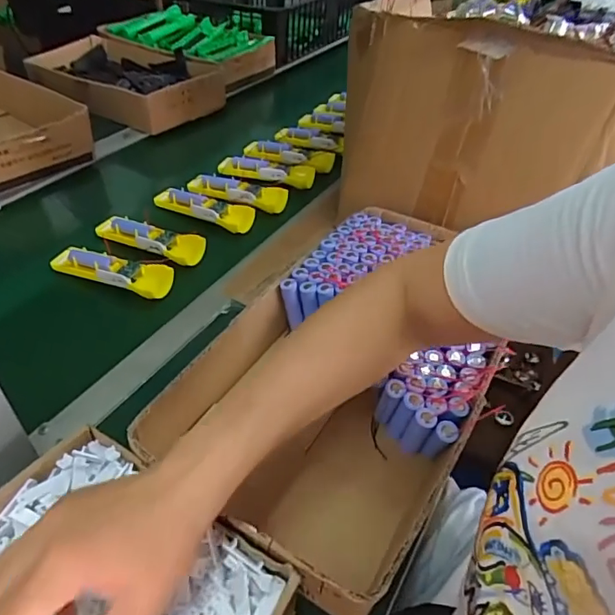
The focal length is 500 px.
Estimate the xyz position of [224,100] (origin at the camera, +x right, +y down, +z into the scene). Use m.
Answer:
(-0.168, -0.418, 0.990)

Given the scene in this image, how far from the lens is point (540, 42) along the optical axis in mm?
505

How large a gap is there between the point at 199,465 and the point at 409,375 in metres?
0.226

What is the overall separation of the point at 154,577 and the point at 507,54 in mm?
551

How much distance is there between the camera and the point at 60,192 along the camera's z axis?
2.635ft

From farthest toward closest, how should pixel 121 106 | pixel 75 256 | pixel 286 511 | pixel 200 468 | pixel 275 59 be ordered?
pixel 275 59
pixel 121 106
pixel 75 256
pixel 286 511
pixel 200 468

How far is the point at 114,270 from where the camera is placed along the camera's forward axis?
0.599 m

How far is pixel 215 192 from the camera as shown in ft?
2.482

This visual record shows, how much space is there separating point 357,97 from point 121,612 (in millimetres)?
622

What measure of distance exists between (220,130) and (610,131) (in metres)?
0.735

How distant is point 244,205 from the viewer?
728 mm

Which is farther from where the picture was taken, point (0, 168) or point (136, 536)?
point (0, 168)

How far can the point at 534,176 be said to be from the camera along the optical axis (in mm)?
563

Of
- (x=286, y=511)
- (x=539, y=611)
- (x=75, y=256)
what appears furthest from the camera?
(x=75, y=256)

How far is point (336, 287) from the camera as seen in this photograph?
537 mm

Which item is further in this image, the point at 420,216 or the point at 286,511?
the point at 420,216

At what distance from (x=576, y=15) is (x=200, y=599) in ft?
4.915

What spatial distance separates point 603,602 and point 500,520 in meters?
0.060

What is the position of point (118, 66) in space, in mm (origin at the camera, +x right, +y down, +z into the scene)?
(-403, -514, 1029)

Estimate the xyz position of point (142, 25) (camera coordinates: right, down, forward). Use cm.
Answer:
(-35.6, -60.7, 104.2)

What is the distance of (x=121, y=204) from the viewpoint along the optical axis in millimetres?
918

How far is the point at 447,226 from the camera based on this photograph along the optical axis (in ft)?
2.017

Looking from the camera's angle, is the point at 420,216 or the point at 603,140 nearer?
the point at 603,140
